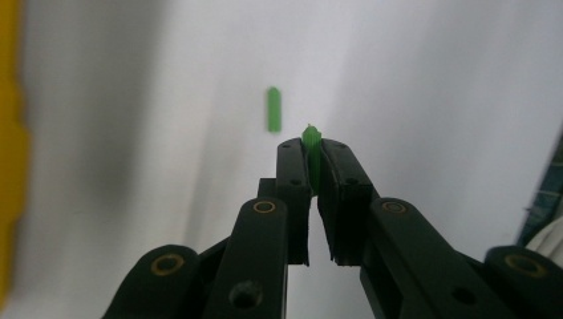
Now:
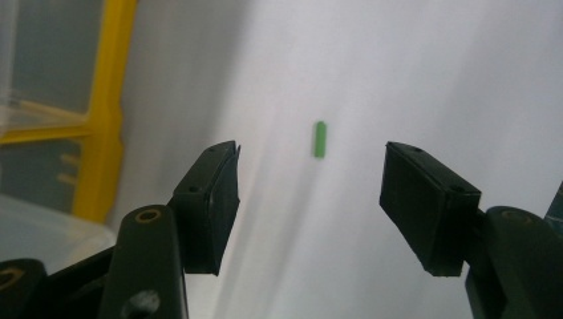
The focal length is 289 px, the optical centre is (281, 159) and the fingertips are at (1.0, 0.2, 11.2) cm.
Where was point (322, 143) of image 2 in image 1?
[276, 114]
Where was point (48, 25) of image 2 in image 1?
out of view
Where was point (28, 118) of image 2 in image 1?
out of view
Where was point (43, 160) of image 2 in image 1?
out of view
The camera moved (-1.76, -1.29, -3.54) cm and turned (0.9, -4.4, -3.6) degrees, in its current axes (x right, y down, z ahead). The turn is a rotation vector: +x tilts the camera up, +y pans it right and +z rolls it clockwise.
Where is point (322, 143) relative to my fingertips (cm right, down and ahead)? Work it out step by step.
Match in image 1: (276, 114)
Lens distortion: small
Without the rotation = (276, 114) rotated by (-0.9, 4.4, 3.6) degrees = (301, 119)
Parallax in y = 119 - 143 = -24 px
Pixels from centre = 119 - 159 = -40 px
Depth = (focal length * move down - pixels from centre * move ahead) / parallax = (289 * (-1.29) - (-40) * (-3.54)) / (-24) = (-372.81 - 141.6) / (-24) = -514.41 / (-24) = 21.4 cm
Right of the camera = (x - centre x) * depth / focal length = (322 - 281) * 21.4 / 289 = 3.0 cm
Down from the camera = (y - centre y) * depth / focal length = (143 - 159) * 21.4 / 289 = -1.2 cm
From the fingertips = (right, down, depth) - fingertips = (3.0, -1.2, 21.4) - (1.0, 0.2, 11.2) = (2.0, -1.4, 10.2) cm
Is that point where the fingertips would close? no
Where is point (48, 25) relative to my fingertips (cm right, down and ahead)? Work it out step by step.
Match in image 1: out of view, so can't triangulate
Depth: about 15.8 cm
Right of the camera: about -12.9 cm
Down from the camera: about -7.4 cm
From the fingertips = (right, down, depth) - fingertips = (-12.9, -7.4, 15.8) - (1.0, 0.2, 11.2) = (-13.9, -7.6, 4.6) cm
Is that point where the fingertips would close? no
